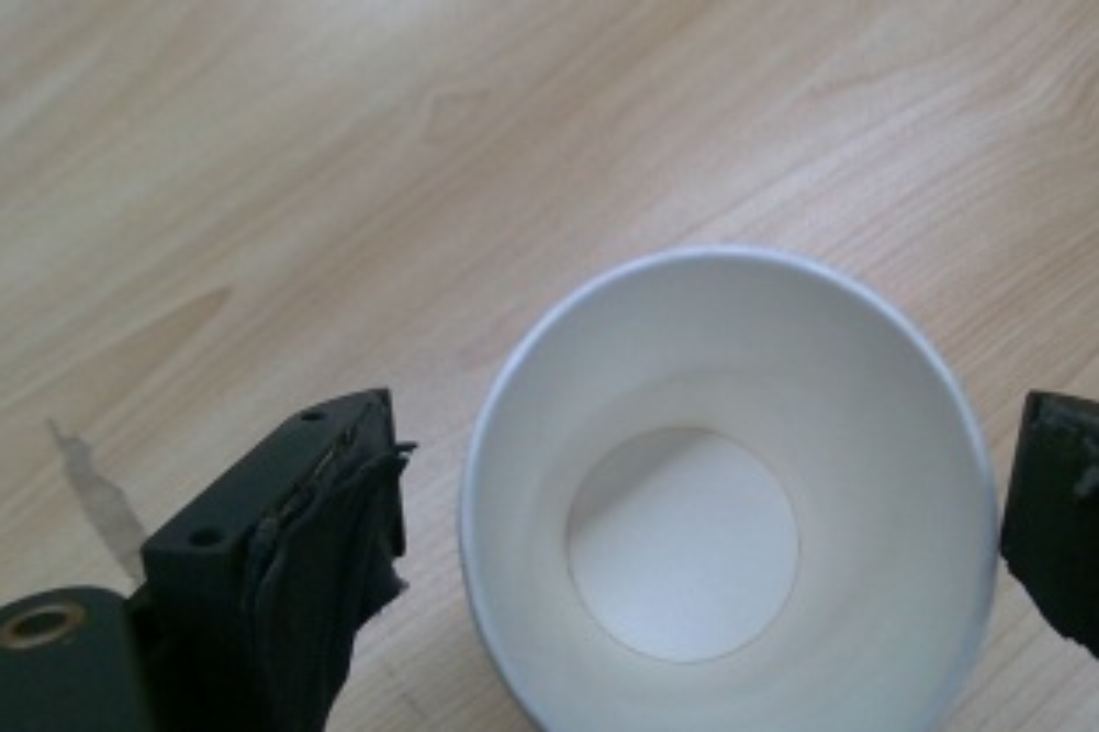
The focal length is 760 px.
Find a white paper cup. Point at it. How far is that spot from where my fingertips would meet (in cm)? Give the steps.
Where the fingertips would meet: pixel (695, 464), depth ≈ 11.2 cm
White paper cup: pixel (733, 499), depth ≈ 17.6 cm
Ahead = object depth − fingertip depth = 17.6 − 11.2 = 6.4 cm
Right of the fingertips ≈ 1.5 cm
Down from the fingertips ≈ 1.2 cm
Total distance = √(ahead² + right² + down²) = √(6.4² + 1.5² + 1.2²) = 6.7 cm
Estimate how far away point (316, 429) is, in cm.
8.4
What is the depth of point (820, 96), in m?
0.202
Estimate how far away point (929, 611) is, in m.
0.095
